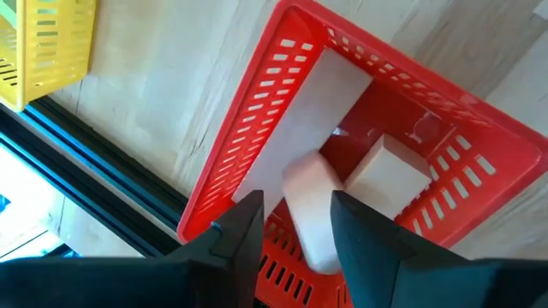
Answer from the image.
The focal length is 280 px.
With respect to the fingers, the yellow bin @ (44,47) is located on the left.
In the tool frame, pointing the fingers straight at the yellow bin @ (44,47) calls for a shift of 161mm left and 61mm up.
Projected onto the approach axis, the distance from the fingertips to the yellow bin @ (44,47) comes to 96mm.
